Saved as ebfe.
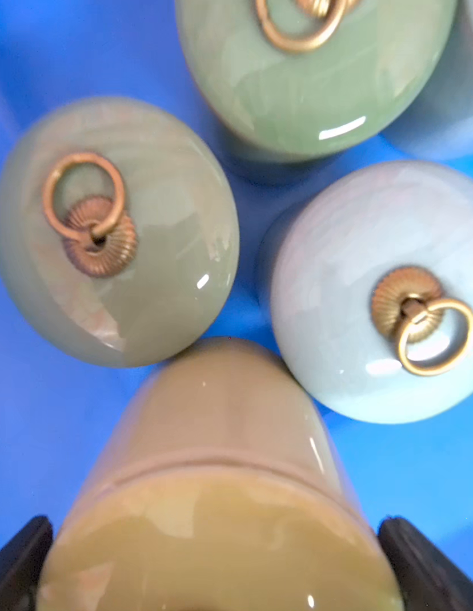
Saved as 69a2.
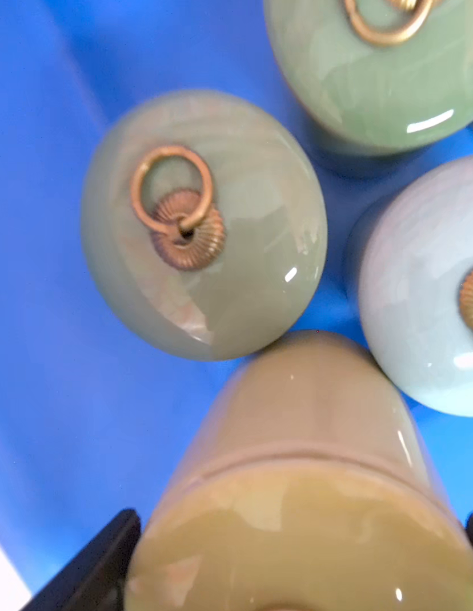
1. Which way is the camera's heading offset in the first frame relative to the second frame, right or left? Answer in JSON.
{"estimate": "right"}
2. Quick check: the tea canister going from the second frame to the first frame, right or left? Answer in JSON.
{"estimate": "left"}
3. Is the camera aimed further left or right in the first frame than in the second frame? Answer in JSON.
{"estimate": "right"}
